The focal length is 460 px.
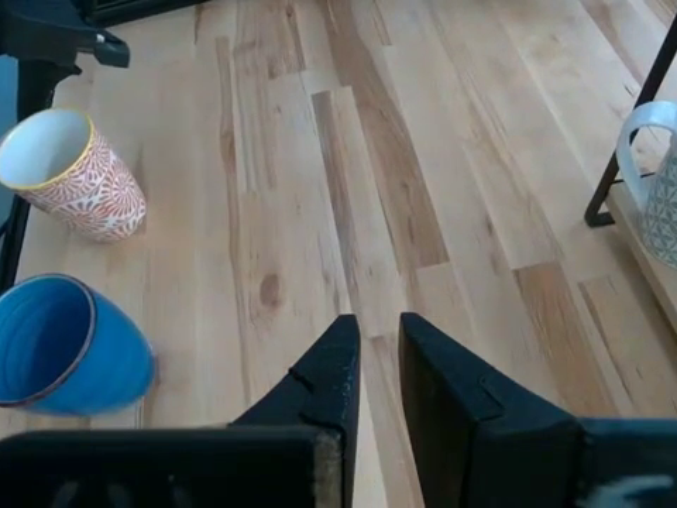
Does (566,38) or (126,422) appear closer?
(126,422)

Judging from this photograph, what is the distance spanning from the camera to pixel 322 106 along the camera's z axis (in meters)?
0.484

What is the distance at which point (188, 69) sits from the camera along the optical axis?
1.790 ft

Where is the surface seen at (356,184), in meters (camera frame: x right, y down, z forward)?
(0.016, -0.065, 0.430)

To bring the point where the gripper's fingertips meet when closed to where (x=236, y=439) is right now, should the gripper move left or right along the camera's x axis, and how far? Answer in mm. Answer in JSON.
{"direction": "left", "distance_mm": 18}

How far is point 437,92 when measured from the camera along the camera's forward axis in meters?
0.469

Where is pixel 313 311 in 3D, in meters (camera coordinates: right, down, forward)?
(-0.020, 0.047, 0.376)

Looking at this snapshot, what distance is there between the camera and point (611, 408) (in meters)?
0.309

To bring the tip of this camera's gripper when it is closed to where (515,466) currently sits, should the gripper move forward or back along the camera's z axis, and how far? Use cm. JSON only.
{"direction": "back", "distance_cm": 5.9}

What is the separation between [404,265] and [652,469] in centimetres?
34.9

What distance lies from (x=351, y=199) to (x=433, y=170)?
8.1cm

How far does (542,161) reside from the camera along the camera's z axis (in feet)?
1.346

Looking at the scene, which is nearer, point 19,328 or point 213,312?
point 19,328

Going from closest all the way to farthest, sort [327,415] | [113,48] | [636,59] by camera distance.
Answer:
1. [327,415]
2. [113,48]
3. [636,59]

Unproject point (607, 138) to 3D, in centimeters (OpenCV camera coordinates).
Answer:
(24.2, -10.4, 41.1)

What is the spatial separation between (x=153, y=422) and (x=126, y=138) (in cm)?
31.4

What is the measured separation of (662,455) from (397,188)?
39.3 cm

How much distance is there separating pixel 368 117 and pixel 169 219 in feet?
0.730

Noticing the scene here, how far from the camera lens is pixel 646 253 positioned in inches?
12.30

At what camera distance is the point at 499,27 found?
1.638ft

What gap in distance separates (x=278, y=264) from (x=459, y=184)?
177mm

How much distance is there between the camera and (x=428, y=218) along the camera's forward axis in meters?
0.401

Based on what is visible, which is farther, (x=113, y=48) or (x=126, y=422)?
(x=113, y=48)

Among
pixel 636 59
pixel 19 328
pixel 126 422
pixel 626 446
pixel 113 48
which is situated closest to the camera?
pixel 626 446

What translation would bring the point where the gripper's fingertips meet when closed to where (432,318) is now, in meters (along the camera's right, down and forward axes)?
(0.063, 0.031, 0.249)

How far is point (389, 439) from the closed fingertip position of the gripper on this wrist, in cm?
24.1

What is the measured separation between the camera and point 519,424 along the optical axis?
5.9cm
